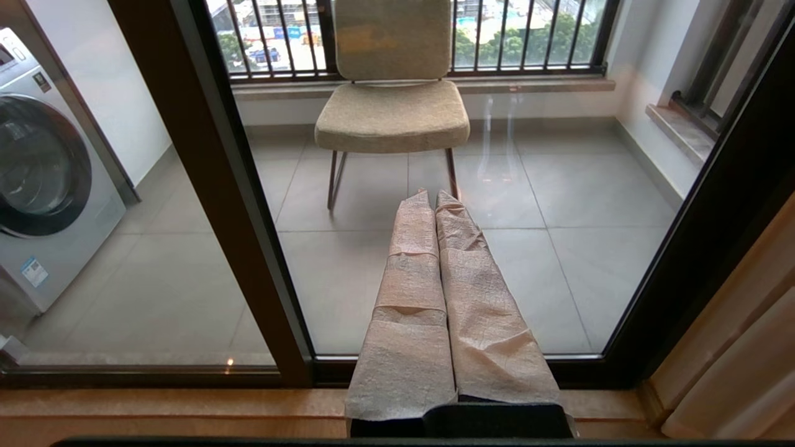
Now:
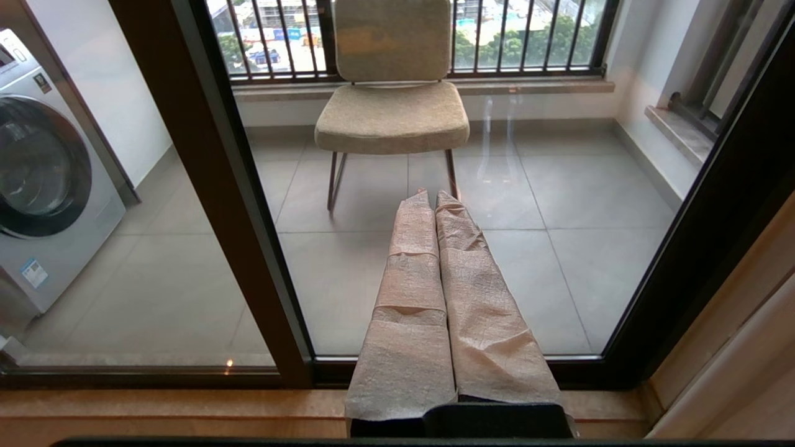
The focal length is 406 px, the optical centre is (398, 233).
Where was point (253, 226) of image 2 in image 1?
[252, 226]
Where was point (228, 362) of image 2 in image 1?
[229, 362]
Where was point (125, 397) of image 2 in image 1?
[126, 396]
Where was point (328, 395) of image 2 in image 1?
[328, 394]
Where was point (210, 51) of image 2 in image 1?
[210, 50]
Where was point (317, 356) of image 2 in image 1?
[317, 355]
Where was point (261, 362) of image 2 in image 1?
[261, 361]
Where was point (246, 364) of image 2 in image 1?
[246, 363]
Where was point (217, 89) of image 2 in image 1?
[216, 88]
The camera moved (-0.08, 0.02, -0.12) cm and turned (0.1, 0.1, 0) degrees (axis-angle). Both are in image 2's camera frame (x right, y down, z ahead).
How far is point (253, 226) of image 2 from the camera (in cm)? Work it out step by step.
Same point in image 1: (252, 226)
Lens distortion: small
Without the rotation = (252, 226) rotated by (-0.1, -0.1, 0) degrees = (251, 227)
Shift in x = 251 - 253 = -2 px, too small to triangulate
Depth: about 78.5 cm
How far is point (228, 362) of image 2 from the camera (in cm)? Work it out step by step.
Same point in image 1: (229, 362)
Lens distortion: small
Without the rotation = (229, 362) rotated by (-0.1, -0.1, 0) degrees = (228, 363)
Shift in y = 363 - 362 = 1 px, too small to triangulate
Depth: about 124.9 cm
